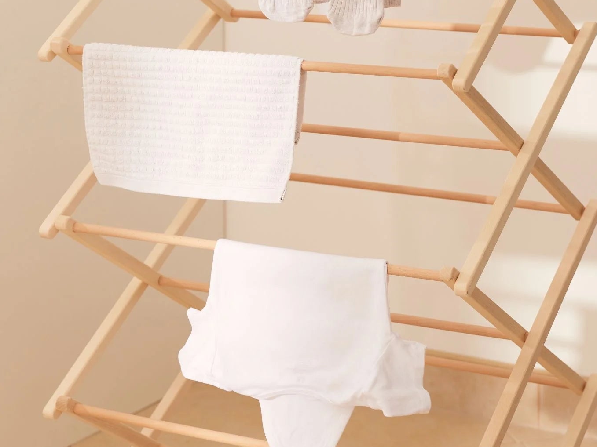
### Would the white garment on rack @ x=302, y=343 make it through a 0.69 metres-wide passage? Reply YES or NO.
YES

### Where along the depth axis is the white waffle towel @ x=192, y=120, counting from the camera (m)? Reply in plain English.
From the viewpoint of this photo, the white waffle towel @ x=192, y=120 is 2.43 metres away.

